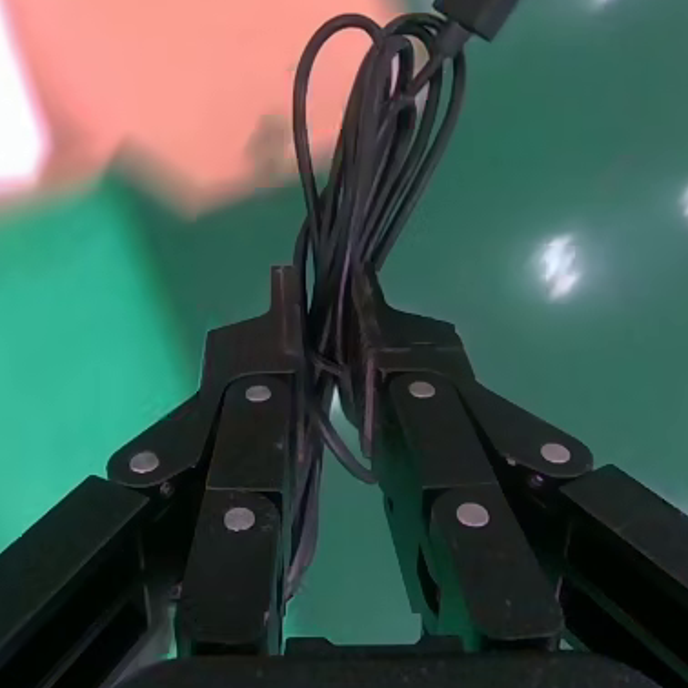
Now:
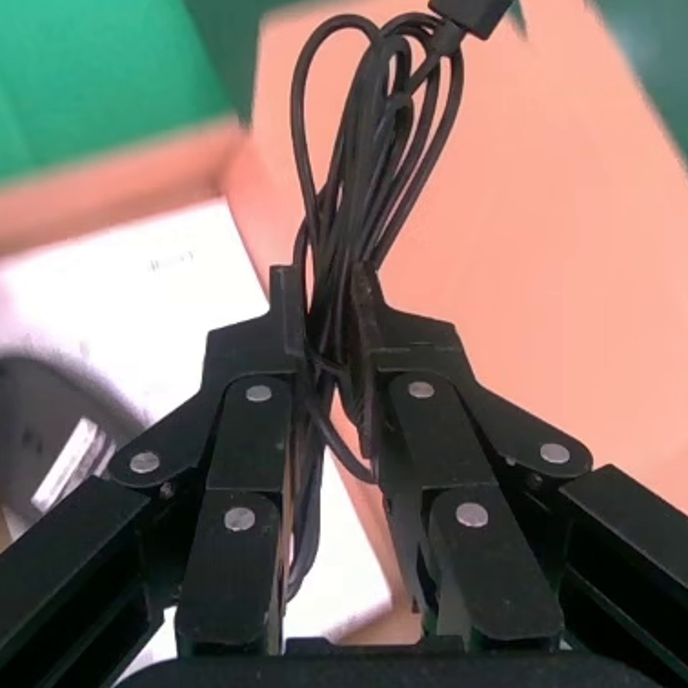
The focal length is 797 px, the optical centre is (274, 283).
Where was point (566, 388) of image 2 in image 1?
[253, 26]
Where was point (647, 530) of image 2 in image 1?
on the gripper
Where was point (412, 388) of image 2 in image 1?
on the gripper
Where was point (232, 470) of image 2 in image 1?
on the gripper
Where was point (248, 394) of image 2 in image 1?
on the gripper
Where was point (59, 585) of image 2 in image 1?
on the gripper
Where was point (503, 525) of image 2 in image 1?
on the gripper
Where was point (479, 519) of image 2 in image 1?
on the gripper
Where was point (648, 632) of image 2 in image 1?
on the gripper
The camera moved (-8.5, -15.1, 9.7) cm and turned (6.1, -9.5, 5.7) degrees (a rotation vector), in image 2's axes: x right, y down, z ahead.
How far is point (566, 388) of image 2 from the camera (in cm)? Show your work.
Same point in image 1: (253, 26)
Lens distortion: small
Corrected for the turn = (253, 26) rotated by (-6.1, 9.5, -5.7) degrees = (364, 112)
Parallax in y = 112 - 388 = -276 px
Pixels from centre = 112 - 283 = -171 px
Depth = (focal length × move down - pixels from centre × move ahead) / parallax = (797 × (-15.1) - (-171) × 9.7) / (-276) = (-12034.7 - (-1658.7)) / (-276) = -10376 / (-276) = 37.6 cm
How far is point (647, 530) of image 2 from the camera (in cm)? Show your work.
Same point in image 1: it moves with the camera, so can't triangulate
Depth ≈ 8.8 cm
